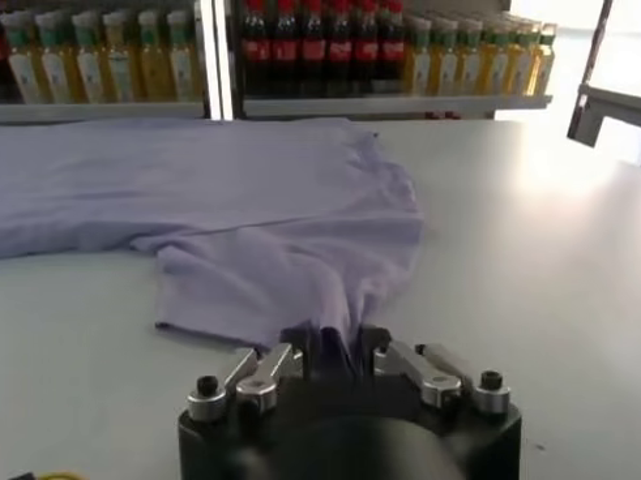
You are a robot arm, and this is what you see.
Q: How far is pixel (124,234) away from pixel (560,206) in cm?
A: approx. 37.3 cm
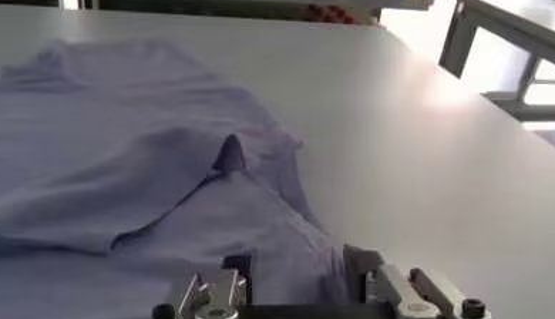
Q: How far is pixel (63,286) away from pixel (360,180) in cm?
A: approx. 22.1 cm
